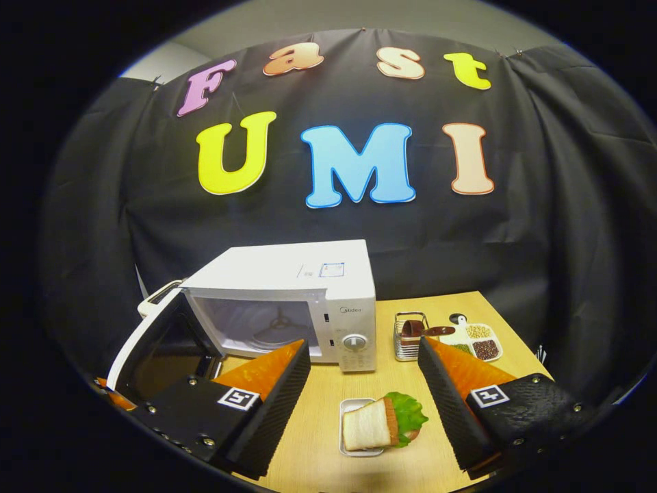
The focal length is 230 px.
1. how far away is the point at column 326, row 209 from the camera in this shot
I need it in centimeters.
The depth is 69.3 centimeters.
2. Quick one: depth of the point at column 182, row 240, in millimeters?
729 millimeters.
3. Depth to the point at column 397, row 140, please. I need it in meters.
The camera is 0.614 meters from the point at column 397, row 140.
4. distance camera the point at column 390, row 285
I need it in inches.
About 28.6 inches from the camera.
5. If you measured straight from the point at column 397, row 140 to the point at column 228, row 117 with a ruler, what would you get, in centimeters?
Around 61.8 centimeters.
